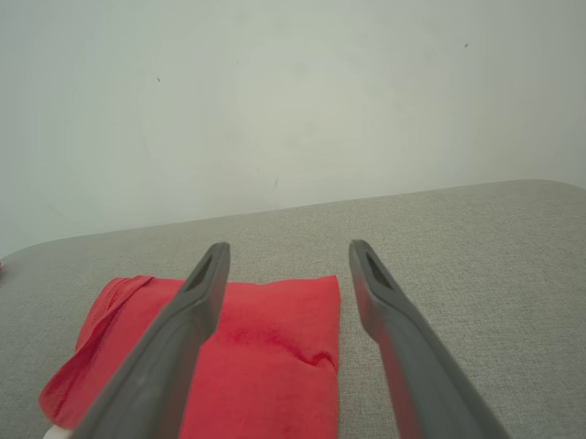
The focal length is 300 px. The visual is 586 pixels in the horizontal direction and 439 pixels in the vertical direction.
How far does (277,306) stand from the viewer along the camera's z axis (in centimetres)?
23.6

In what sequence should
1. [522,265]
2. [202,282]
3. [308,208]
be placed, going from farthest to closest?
1. [308,208]
2. [522,265]
3. [202,282]

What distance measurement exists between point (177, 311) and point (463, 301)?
242mm

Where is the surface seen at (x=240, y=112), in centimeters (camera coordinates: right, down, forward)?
(-10.3, -21.1, 60.1)

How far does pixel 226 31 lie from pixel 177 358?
0.613 m

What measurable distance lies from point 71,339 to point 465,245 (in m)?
0.414

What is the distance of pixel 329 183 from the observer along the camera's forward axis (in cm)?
63.7

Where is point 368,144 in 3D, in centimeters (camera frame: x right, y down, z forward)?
(14.9, -15.0, 59.5)

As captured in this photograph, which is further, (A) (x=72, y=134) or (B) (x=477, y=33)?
(A) (x=72, y=134)

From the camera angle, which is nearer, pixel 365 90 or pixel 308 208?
pixel 308 208

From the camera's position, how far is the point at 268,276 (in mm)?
314

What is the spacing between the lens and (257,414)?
170 millimetres

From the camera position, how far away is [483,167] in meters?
0.586

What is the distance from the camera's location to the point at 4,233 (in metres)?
0.796

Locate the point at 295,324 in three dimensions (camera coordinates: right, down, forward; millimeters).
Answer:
(1, 80, 221)

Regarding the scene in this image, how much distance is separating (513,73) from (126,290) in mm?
675

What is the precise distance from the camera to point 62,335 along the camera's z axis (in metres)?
0.292

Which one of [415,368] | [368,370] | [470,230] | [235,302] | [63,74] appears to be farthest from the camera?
[63,74]

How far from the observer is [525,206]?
1.205 ft

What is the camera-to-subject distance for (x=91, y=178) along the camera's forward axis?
27.46 inches

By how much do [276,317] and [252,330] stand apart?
21mm

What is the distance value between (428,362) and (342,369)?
0.541ft

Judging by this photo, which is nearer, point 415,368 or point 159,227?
point 415,368
